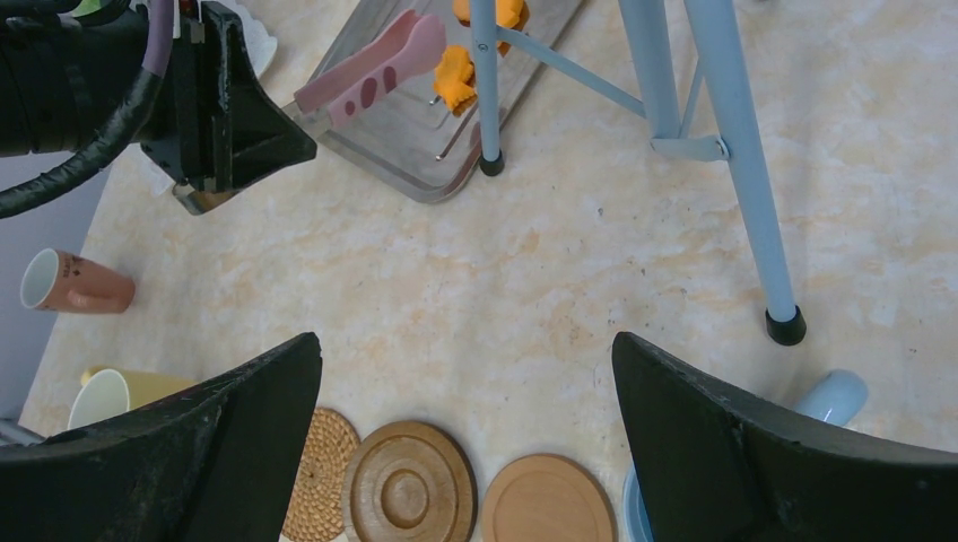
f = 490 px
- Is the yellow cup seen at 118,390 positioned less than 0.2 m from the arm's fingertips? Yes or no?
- no
